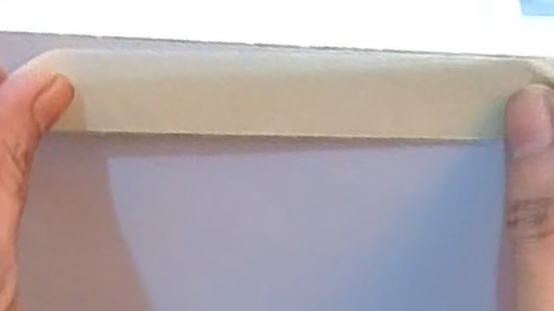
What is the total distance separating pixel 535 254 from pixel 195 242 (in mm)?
115

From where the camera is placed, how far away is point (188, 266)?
0.840ft

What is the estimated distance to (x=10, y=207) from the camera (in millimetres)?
170

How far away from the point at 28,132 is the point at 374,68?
0.288ft

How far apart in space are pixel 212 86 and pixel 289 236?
69 mm

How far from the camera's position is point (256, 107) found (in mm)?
200

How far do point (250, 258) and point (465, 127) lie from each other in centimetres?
9.0

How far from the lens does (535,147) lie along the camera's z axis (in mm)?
181

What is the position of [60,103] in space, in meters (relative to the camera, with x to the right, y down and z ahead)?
(-0.056, -0.013, 0.196)

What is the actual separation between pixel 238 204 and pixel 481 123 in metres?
0.082

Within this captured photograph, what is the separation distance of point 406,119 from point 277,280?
3.39 inches

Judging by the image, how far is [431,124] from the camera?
200 mm

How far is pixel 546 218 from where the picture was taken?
6.87 inches

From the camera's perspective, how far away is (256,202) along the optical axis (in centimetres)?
24.0

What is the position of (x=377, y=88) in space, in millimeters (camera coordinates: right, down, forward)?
(26, -17, 196)

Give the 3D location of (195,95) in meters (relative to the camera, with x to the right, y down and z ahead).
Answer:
(-0.022, -0.016, 0.200)

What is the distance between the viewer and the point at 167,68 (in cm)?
19.8

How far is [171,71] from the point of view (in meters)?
0.198
